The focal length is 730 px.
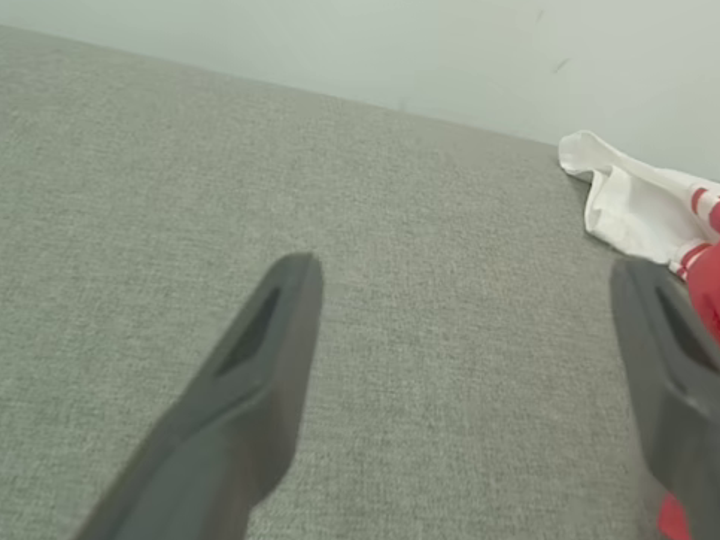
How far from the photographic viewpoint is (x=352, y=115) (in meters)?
0.408

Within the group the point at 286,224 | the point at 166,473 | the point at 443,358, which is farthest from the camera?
the point at 286,224

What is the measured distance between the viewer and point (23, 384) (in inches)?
8.44

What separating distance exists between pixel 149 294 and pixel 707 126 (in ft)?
1.878

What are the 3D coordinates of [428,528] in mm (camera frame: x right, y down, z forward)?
(19, 72, 202)

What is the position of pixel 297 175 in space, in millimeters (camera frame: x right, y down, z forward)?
(-27, -43, 331)

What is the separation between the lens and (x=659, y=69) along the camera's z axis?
2.006 ft

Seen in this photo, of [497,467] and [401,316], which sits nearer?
[497,467]

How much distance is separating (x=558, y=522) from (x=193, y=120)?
0.250 metres

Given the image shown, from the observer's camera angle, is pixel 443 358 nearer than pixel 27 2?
Yes

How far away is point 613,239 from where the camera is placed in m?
0.340

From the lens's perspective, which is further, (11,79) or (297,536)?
(11,79)

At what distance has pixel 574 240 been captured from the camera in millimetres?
340

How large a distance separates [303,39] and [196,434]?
0.559 metres

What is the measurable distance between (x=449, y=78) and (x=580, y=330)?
388mm

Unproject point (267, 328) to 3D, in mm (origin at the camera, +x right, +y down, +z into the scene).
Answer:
(-12, 8, 95)

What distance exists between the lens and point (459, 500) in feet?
0.687

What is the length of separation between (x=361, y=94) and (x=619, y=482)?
0.463m

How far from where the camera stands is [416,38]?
59.7cm

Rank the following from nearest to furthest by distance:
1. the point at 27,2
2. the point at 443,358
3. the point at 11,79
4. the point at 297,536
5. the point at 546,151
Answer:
the point at 297,536, the point at 443,358, the point at 11,79, the point at 546,151, the point at 27,2

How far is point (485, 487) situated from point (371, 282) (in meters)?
0.093

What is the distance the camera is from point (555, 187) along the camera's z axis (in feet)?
1.259

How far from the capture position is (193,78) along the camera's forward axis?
404 mm
